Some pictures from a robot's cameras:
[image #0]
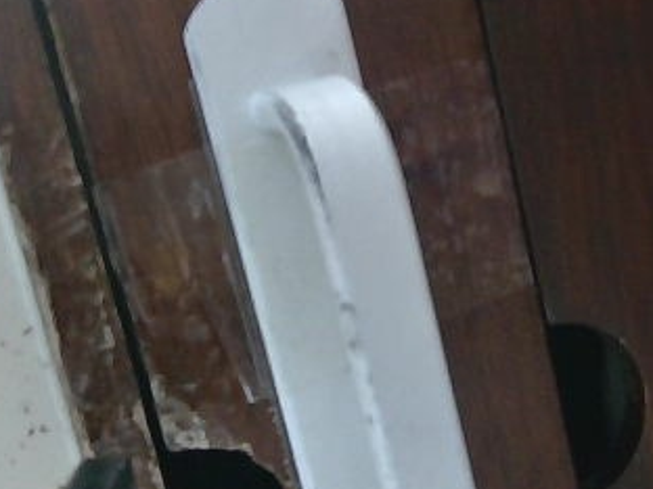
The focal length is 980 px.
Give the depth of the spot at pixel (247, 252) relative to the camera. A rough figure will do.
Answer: 17cm
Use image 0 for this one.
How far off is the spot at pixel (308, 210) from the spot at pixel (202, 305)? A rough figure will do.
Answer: 3cm
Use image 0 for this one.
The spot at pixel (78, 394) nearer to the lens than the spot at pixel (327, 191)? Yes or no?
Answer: no
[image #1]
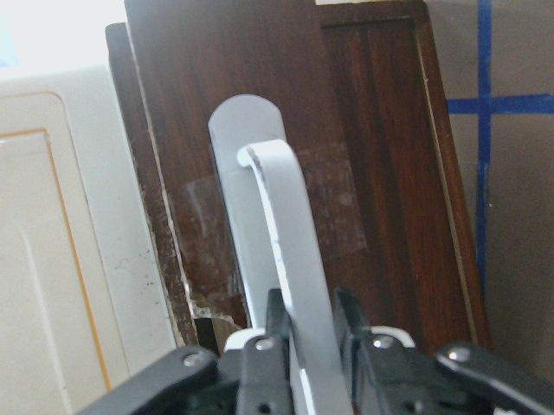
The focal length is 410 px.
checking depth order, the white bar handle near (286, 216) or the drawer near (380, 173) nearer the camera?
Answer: the white bar handle
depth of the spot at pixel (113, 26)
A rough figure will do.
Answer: 22cm
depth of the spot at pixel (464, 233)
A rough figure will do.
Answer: 28cm
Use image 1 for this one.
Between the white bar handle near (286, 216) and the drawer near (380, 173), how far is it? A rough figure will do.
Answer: 14cm
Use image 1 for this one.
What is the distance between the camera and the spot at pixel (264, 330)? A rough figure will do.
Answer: 13cm
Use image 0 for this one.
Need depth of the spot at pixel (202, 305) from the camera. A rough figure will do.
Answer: 18cm
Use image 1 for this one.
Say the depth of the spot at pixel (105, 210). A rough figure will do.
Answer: 22cm
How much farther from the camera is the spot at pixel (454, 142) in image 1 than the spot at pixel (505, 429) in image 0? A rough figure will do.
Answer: 8cm
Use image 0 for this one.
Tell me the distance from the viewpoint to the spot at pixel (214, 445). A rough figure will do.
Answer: 18cm
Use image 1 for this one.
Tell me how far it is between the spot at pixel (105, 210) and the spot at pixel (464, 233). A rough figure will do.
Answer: 23cm
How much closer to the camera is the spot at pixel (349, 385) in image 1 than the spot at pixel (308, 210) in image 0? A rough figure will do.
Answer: 5cm
